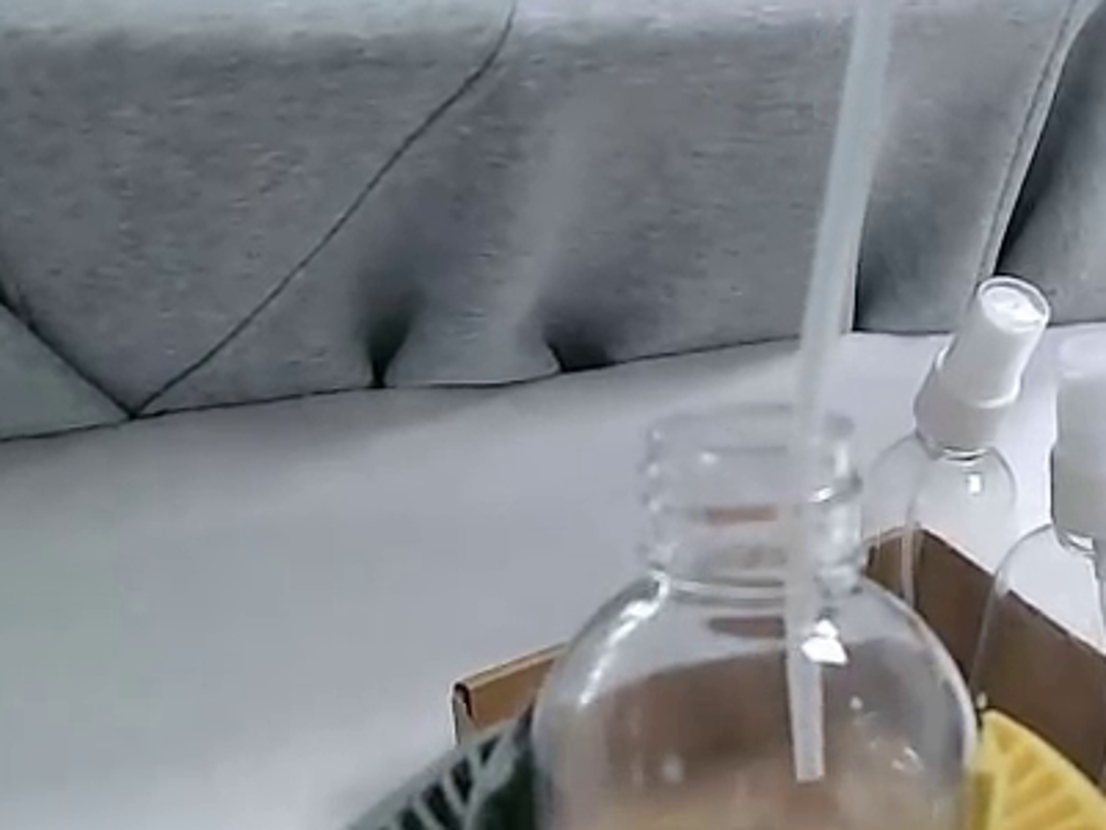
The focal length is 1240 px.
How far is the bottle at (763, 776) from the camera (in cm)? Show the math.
Physical size ≈ 4.0 cm
Edge pixels: (539, 776), (963, 776)
Size in pixels = 963 − 539 = 424 px
Distance = focal length × physical size ÷ size in pixels = 1240 × 4.0 ÷ 424 = 11.7 cm
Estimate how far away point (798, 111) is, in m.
0.418
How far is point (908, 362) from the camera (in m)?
0.552
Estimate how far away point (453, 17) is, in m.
0.334
